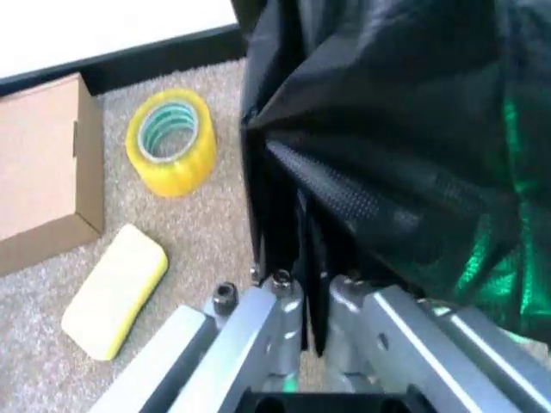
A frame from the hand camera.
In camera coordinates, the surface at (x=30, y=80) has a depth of 423 mm.
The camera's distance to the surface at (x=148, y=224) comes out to 389 mm.
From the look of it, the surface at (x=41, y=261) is 372 mm from the camera.
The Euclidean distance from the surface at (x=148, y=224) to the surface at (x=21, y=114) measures 213 mm.
